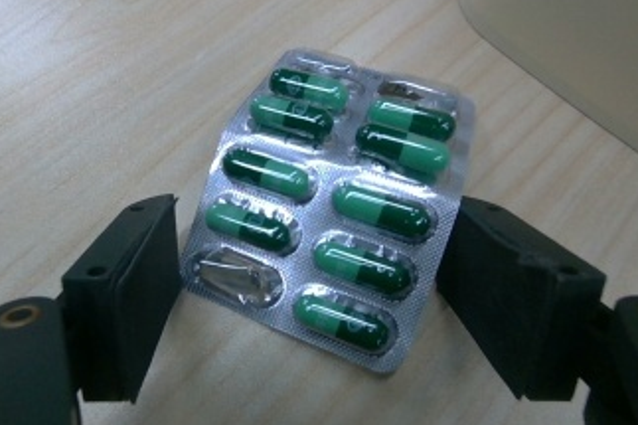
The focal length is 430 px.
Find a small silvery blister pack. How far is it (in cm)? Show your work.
Position in the image: (326, 212)
Edge pixels: (286, 333), (372, 70)
Apparent span = sqrt((372 - 286)^2 + (333 - 70)^2) = 277 px
True span ≈ 6.4 cm
Depth = focal length * true span / apparent span = 430 * 6.4 / 277 = 9.9 cm
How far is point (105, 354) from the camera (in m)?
0.066
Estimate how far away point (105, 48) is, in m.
0.134
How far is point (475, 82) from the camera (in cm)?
12.8
